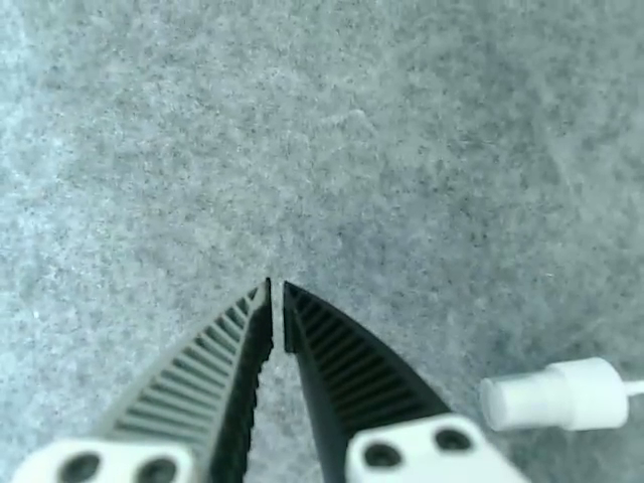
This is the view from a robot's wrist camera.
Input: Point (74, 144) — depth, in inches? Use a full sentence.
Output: Point (74, 144) appears at a camera distance of 6.1 inches.
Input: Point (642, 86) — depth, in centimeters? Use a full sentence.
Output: The z-distance from the camera to point (642, 86) is 15.6 centimeters.
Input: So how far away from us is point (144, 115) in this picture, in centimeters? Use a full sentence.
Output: From the viewpoint of this photo, point (144, 115) is 15.5 centimeters away.
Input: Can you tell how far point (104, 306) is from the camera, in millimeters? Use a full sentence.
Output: Point (104, 306) sits 158 millimeters from the camera.
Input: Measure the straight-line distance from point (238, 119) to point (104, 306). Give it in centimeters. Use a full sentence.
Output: The segment joining point (238, 119) and point (104, 306) has a length of 7.9 centimeters.
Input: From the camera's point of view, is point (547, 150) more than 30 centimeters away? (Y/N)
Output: N
